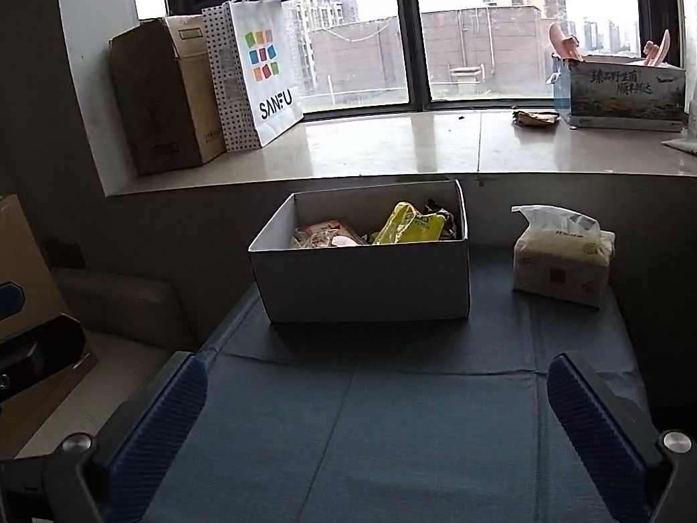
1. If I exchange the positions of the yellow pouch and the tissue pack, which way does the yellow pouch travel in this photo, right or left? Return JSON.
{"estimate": "right"}
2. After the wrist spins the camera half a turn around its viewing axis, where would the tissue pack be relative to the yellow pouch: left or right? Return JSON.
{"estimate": "left"}
